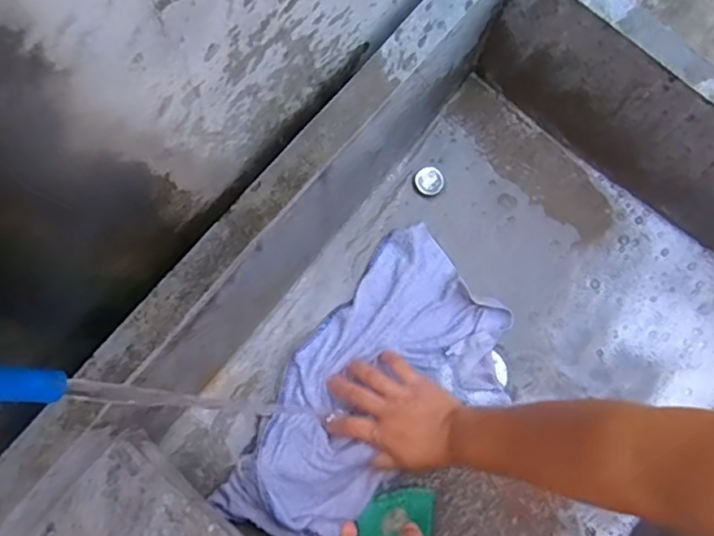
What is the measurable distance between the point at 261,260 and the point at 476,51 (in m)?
0.34

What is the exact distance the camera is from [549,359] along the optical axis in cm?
65.3

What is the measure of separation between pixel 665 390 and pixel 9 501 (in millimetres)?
635

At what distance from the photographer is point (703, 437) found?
0.33 m

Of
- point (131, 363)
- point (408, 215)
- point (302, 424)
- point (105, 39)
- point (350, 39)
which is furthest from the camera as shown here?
point (408, 215)

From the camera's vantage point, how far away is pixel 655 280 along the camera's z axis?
667 mm

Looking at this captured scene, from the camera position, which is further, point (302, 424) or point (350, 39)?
point (302, 424)

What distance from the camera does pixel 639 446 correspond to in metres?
0.35

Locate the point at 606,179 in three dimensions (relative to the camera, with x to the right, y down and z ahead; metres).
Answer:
(0.300, -0.107, 0.687)

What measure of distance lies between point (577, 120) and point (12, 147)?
0.56 m

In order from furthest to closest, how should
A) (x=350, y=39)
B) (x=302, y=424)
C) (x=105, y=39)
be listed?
(x=302, y=424), (x=350, y=39), (x=105, y=39)

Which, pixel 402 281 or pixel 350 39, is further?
pixel 402 281

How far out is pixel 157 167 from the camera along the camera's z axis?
38.4cm

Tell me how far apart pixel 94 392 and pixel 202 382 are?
31.9 cm

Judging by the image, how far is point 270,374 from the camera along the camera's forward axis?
2.134 feet

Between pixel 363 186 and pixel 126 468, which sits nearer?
pixel 126 468

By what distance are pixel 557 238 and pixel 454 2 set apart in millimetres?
297

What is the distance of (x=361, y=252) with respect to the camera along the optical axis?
67.8cm

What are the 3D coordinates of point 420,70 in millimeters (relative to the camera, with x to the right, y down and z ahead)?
(59, -181, 534)

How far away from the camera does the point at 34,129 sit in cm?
27.6

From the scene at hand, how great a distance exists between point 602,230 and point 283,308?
386 mm

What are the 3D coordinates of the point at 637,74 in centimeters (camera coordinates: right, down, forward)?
(26.6, -18.3, 54.0)

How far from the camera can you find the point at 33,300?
0.38 meters
